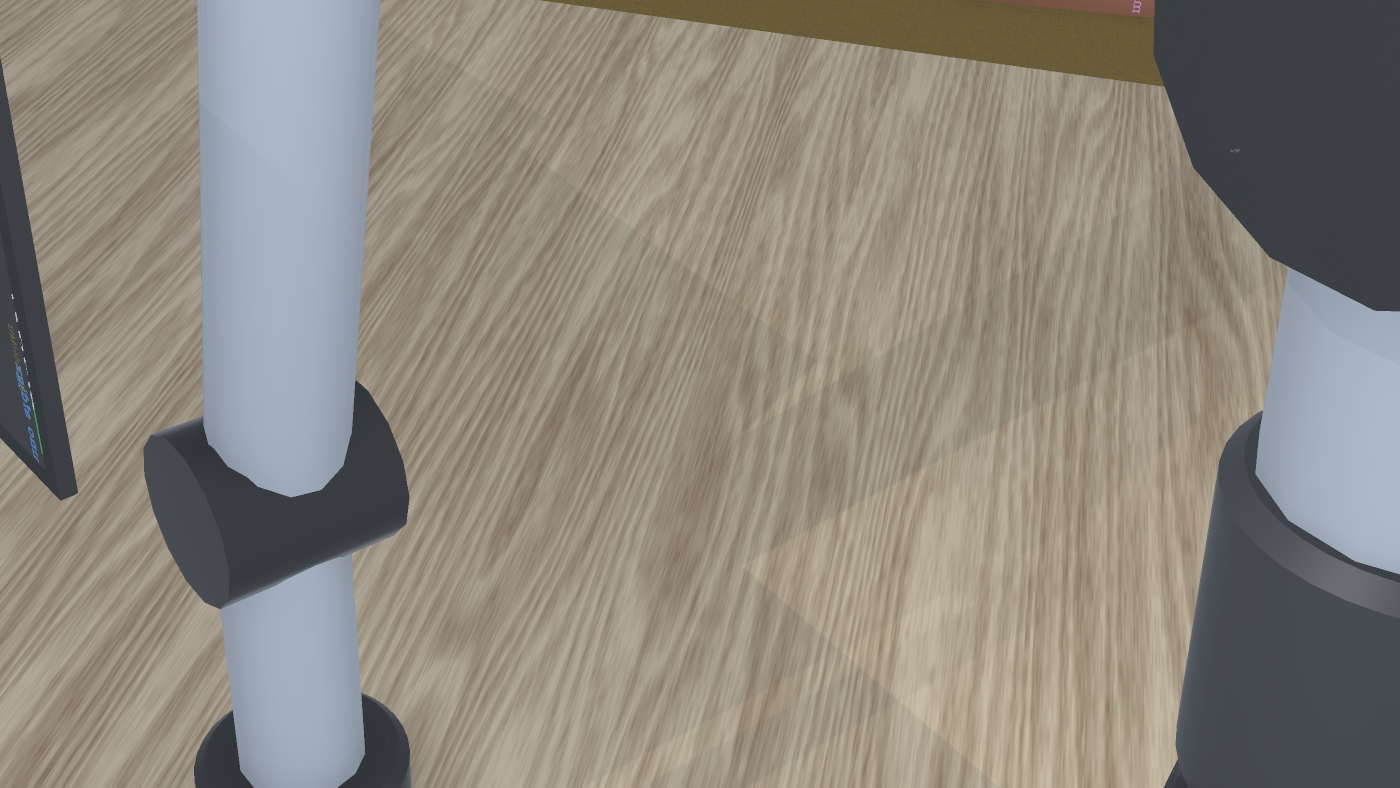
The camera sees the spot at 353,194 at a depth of 50.4 cm.
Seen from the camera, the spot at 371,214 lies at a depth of 108.1 cm.
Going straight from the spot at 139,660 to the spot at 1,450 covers 17.4 cm.
